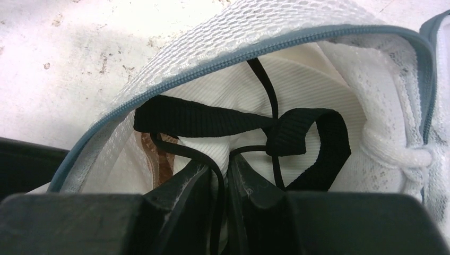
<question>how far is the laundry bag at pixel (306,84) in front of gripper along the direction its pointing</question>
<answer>Around 34 millimeters.</answer>
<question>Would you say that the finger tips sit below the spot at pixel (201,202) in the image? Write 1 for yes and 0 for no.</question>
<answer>0.</answer>
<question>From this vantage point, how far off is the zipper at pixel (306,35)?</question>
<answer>Around 78 millimeters.</answer>
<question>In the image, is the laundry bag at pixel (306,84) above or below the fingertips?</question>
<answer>Above.</answer>
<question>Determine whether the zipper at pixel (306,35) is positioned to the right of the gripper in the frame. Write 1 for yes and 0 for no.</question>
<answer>1</answer>
